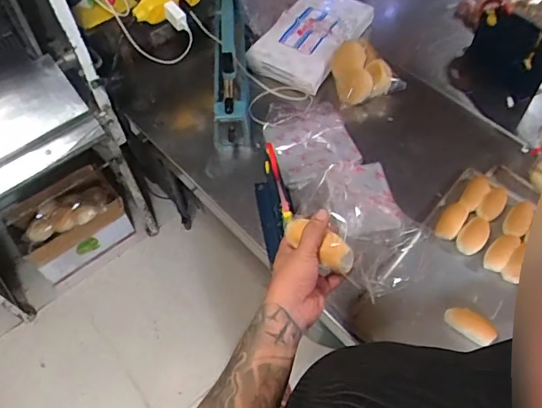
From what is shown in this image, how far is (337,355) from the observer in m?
0.550

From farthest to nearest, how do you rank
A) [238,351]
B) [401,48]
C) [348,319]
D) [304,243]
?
[401,48] > [348,319] > [304,243] > [238,351]

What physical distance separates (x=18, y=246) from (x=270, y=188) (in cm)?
100.4

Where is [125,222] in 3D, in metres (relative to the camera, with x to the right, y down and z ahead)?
(-0.491, 0.064, 1.626)

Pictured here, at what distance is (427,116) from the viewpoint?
3.401 feet

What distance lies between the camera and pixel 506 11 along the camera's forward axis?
1079mm

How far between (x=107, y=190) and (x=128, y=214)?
122 millimetres

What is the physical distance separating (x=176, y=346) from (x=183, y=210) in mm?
447

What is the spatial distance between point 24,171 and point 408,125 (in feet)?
2.776

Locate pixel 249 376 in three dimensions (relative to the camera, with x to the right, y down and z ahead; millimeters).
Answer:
(-21, 169, 471)

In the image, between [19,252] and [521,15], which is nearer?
[521,15]

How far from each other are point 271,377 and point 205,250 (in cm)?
121.9

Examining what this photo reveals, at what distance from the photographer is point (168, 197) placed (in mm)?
1584

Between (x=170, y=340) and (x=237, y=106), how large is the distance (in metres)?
0.867

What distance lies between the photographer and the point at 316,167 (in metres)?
0.957

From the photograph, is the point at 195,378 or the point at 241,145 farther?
the point at 195,378

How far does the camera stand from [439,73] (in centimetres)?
109.7

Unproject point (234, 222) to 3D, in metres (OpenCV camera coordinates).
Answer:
(-0.072, 0.036, 0.951)

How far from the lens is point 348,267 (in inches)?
22.66

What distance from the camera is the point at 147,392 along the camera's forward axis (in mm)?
1446

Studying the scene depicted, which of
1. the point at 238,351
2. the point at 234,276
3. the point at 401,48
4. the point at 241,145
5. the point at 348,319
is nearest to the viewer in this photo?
the point at 238,351

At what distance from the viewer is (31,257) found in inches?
57.48

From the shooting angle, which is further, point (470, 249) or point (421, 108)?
point (421, 108)
